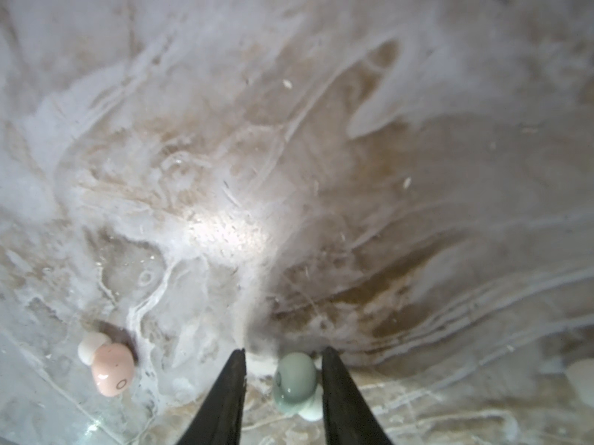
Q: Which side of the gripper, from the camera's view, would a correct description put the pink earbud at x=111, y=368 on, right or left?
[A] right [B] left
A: [B]
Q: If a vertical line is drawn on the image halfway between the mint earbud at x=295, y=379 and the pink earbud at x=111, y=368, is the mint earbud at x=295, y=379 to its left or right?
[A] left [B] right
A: [B]
